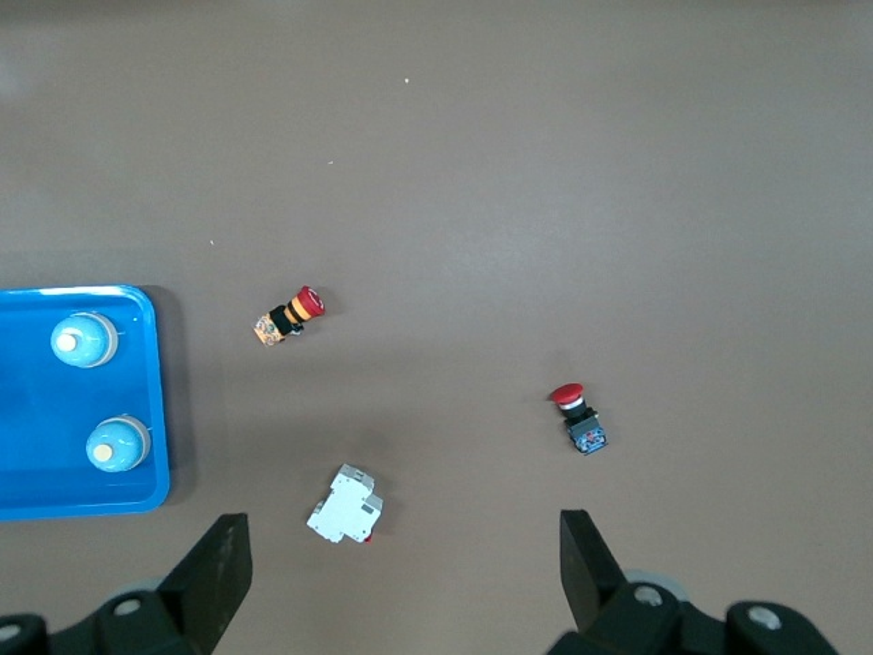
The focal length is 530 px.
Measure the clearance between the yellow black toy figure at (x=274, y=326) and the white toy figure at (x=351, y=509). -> 0.161 m
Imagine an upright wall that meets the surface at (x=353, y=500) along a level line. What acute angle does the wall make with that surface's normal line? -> 3°
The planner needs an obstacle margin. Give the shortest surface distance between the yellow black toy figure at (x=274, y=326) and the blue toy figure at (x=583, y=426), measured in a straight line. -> 0.281 m
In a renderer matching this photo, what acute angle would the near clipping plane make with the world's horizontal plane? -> 4°
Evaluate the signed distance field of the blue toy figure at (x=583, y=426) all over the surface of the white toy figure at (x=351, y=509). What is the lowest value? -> 0.228 m
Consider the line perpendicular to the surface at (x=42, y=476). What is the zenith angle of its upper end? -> 3°
